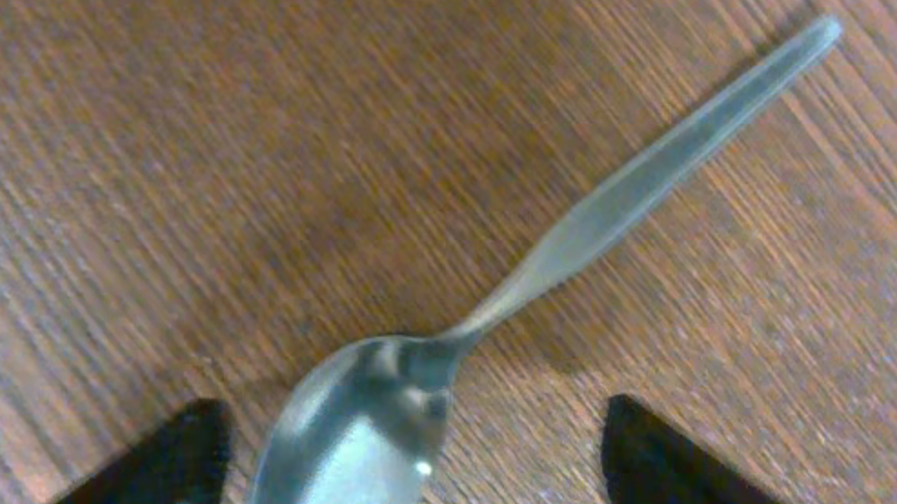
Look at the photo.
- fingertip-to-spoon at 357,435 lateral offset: 0.9 cm left.
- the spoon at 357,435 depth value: 10.0 cm.
